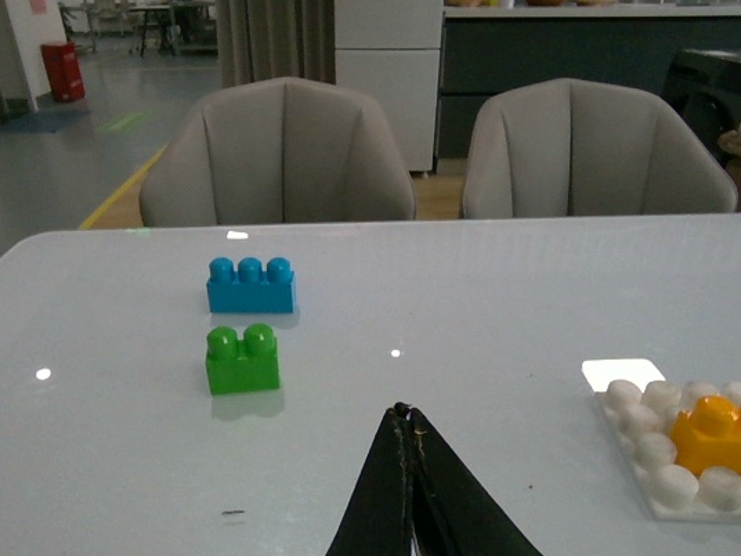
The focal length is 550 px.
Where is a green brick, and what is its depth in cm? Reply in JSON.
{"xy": [242, 365], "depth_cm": 48.9}
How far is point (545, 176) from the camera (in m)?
0.981
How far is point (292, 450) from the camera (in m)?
0.447
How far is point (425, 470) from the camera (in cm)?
8.0
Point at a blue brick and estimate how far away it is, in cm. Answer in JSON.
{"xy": [245, 289], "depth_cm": 61.2}
